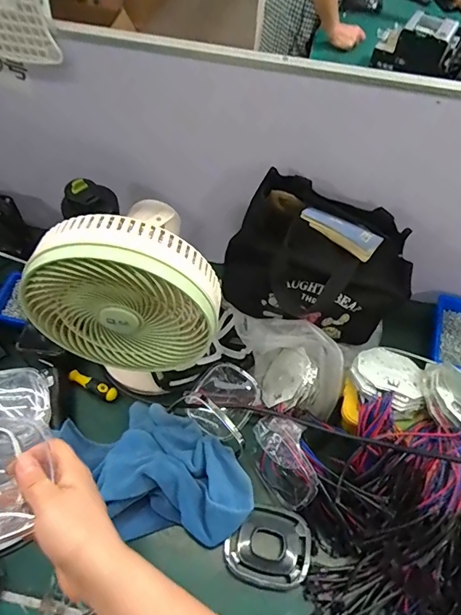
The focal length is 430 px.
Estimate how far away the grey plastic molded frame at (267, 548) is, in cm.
57.8
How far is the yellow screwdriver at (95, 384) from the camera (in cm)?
69.1
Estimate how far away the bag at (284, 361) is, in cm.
65.0
